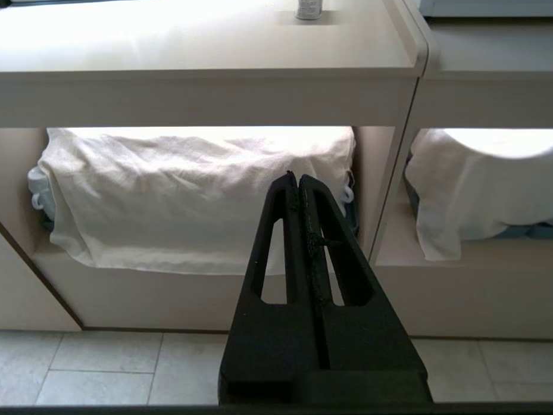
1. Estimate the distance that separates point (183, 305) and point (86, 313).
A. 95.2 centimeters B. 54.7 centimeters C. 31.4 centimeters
C.
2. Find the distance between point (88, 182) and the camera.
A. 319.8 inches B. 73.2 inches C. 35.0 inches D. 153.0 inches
C.
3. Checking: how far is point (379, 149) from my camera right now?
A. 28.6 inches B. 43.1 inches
A.
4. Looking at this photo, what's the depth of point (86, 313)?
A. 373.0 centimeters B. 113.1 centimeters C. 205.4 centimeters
B.
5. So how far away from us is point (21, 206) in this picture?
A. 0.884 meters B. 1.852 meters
A.
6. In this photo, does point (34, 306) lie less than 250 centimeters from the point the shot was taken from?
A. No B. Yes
B.
